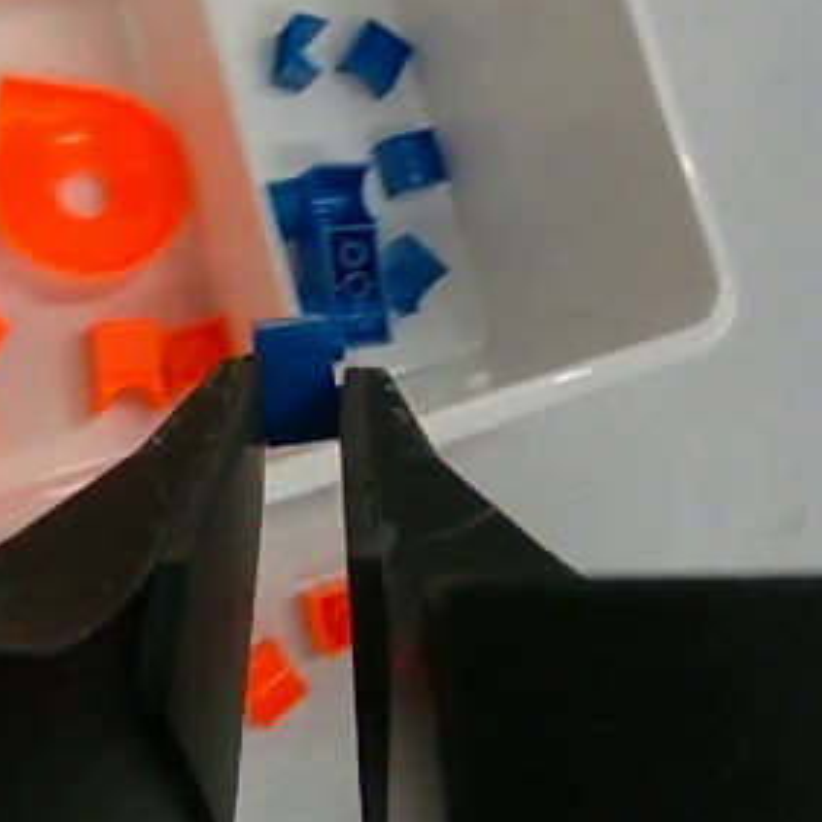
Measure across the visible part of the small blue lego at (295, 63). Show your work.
Real size ≈ 2.1 cm
Edge pixels: (292, 92), (302, 14)
Apparent size = √((302 − 292)² + (92 − 14)²) = 79 px
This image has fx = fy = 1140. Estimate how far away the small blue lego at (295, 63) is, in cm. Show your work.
Depth = focal length × real size ÷ apparent size = 1140 × 2.1 ÷ 79 = 30.3 cm
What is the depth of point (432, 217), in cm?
32.2
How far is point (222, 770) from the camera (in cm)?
9.7
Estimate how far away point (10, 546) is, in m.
0.088
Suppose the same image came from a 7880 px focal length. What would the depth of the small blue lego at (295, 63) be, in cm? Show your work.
Depth = focal length × real size ÷ apparent size = 7880 × 2.1 ÷ 79 = 209.5 cm
